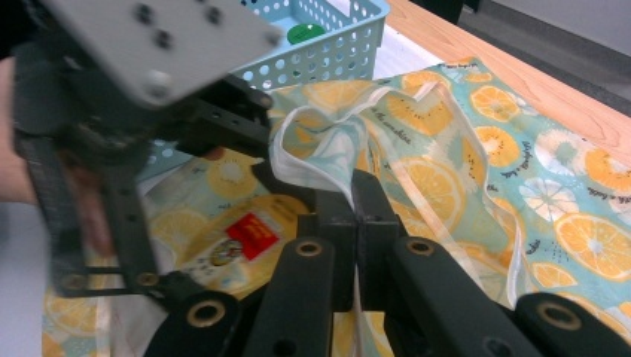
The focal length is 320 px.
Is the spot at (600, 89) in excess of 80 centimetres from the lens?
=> yes
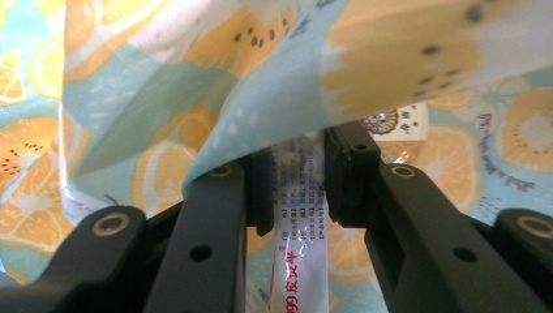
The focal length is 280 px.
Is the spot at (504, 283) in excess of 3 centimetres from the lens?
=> yes
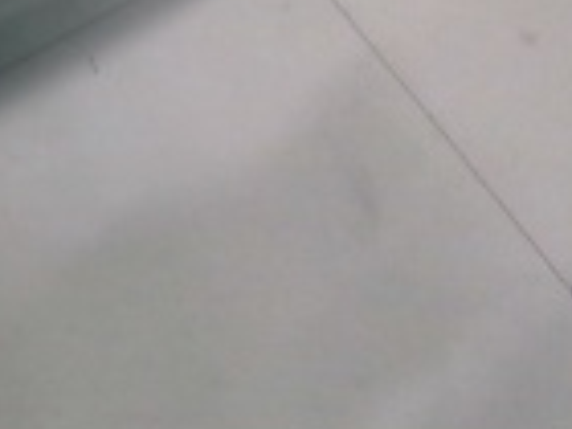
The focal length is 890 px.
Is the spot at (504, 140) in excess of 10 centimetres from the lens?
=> yes
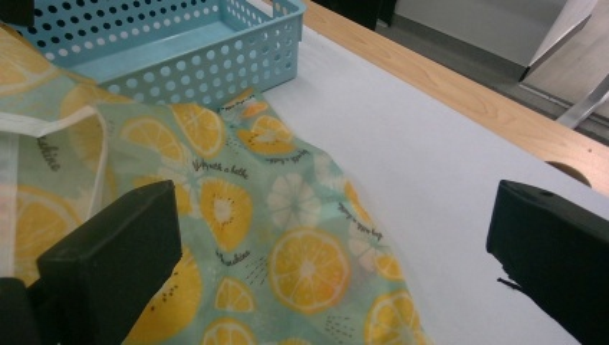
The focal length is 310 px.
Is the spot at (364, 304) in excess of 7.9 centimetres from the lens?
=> yes
